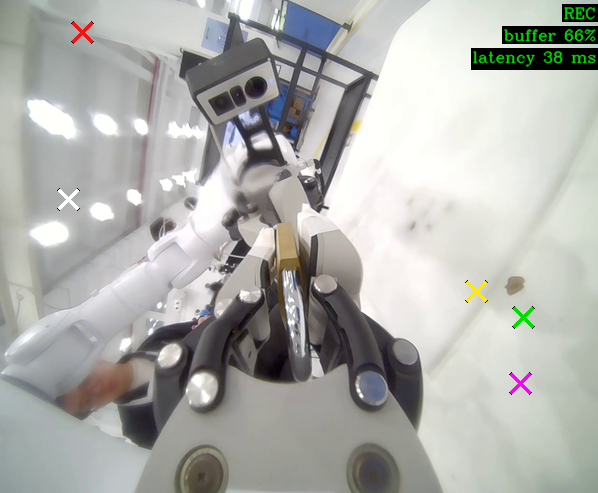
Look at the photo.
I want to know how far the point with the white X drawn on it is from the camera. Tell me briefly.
Depth: 370.2 cm.
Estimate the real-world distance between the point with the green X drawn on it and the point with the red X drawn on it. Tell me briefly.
Looks like 620.4 cm.
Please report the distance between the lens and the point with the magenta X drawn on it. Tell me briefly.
12.8 cm.
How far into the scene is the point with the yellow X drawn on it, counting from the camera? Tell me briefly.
Depth: 17.1 cm.
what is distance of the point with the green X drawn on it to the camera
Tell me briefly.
Around 13.7 cm.
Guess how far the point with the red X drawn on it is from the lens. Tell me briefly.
About 340.2 cm.
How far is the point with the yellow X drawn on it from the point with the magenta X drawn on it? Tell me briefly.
Roughly 6.5 cm in a straight line.
